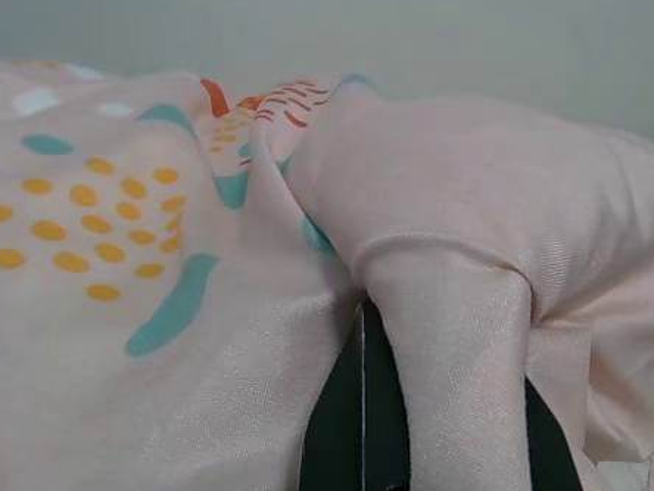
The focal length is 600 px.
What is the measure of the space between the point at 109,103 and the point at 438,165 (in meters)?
0.15

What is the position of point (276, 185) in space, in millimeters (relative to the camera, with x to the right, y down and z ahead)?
(-12, -14, 142)

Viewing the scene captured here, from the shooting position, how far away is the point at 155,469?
0.09 metres

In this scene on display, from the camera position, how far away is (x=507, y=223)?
9.7cm

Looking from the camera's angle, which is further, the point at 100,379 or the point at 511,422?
the point at 100,379

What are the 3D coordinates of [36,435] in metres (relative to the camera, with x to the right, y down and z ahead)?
(-0.045, 0.029, 0.097)

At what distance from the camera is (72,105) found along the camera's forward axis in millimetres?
213

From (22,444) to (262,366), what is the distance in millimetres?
38

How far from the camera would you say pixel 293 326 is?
0.11 metres

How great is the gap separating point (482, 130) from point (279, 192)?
4.8cm

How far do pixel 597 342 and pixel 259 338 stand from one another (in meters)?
0.08

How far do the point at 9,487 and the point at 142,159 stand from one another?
0.11 m

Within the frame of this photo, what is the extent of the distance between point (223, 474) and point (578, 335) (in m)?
0.08

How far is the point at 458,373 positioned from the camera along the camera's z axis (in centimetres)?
7.4

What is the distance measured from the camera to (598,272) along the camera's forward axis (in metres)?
0.11

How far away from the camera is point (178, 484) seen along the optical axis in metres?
0.09

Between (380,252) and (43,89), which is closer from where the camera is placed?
(380,252)

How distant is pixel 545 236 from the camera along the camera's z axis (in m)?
0.10

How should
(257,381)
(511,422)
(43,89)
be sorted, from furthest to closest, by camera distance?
(43,89)
(257,381)
(511,422)

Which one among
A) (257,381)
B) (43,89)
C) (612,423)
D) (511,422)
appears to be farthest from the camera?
(43,89)

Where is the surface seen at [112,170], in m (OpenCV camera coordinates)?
(-0.060, -0.021, 0.170)

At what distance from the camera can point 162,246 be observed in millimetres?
152
